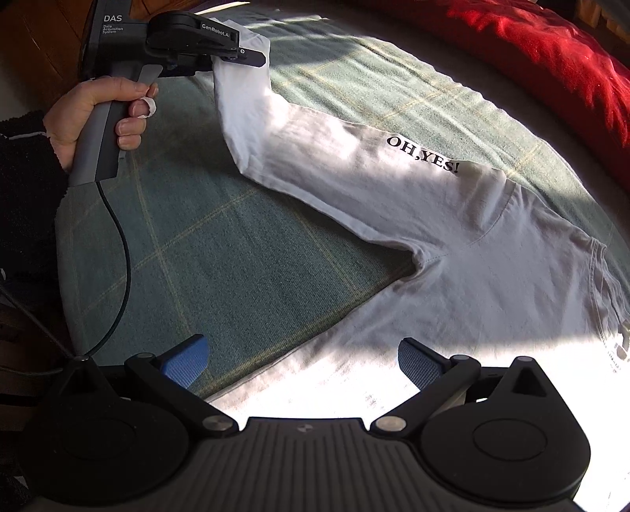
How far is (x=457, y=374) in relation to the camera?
7.9 centimetres

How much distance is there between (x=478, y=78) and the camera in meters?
0.344

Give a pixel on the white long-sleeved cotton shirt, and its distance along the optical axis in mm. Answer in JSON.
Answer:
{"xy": [453, 252], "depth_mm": 245}

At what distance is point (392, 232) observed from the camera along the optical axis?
0.262 metres

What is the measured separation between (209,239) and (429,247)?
21.6 cm

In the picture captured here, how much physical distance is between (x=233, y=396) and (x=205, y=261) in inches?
5.28

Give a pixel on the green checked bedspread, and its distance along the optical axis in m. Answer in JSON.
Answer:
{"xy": [236, 252], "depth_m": 0.282}

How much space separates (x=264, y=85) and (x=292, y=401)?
33.2 centimetres

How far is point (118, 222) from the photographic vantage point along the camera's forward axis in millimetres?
322

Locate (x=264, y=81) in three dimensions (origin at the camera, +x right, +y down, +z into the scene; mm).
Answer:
(-46, -221, 289)

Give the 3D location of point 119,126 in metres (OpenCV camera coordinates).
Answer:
(-0.142, -0.111, 0.172)

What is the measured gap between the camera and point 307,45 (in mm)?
418

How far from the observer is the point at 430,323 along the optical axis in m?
0.227

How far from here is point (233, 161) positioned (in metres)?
0.327

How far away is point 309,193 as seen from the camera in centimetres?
29.3

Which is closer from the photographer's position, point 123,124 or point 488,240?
point 123,124

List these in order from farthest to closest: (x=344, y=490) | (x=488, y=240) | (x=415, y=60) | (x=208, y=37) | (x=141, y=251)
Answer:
(x=415, y=60) → (x=141, y=251) → (x=488, y=240) → (x=208, y=37) → (x=344, y=490)

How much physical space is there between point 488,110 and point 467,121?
55 millimetres

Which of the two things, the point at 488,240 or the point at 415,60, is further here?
the point at 415,60
